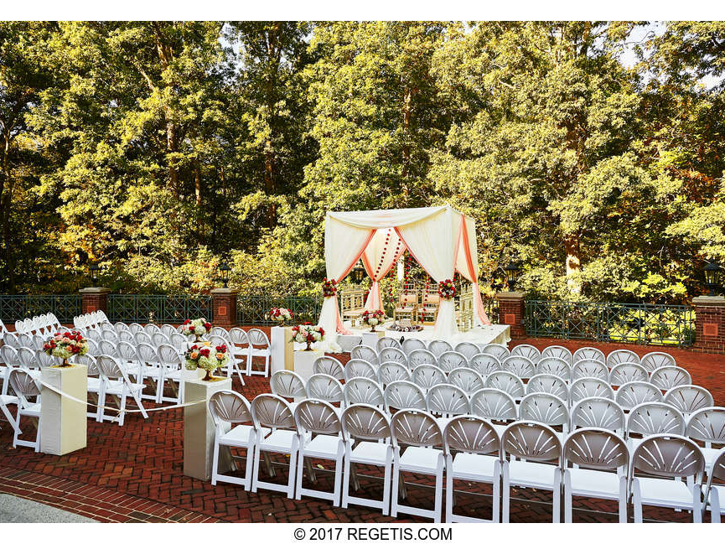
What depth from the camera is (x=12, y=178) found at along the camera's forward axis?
21.1 m

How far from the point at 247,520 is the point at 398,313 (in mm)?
10035

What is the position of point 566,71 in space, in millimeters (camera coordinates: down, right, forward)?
(-6127, 6235, 14875)

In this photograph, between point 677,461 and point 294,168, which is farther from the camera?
point 294,168

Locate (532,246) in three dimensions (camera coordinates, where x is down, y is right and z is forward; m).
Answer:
(-0.96, 6.52, 18.63)

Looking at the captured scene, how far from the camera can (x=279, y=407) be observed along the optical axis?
4331 mm

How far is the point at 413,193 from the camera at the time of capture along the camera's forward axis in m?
20.4

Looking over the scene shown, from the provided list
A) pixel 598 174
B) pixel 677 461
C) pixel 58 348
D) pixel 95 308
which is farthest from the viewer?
pixel 95 308

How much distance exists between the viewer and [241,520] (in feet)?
12.6

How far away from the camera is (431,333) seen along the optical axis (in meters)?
12.0

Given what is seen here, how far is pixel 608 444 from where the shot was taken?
3.42m

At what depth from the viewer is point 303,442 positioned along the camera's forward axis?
4278mm

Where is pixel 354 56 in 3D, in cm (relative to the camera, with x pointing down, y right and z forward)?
(-898, -34, 2048)

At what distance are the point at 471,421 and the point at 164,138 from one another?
22.4 m

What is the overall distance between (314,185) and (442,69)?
650cm

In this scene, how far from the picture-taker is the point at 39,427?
5288 millimetres

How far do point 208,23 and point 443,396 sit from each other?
67.7ft

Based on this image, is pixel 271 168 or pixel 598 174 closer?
pixel 598 174

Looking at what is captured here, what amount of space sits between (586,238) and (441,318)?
978 centimetres

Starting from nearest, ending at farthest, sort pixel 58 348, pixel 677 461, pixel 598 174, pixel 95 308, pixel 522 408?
pixel 677 461 < pixel 522 408 < pixel 58 348 < pixel 598 174 < pixel 95 308

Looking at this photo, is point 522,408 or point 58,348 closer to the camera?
point 522,408

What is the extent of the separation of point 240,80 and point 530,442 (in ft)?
72.1

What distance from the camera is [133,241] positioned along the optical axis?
2093 centimetres
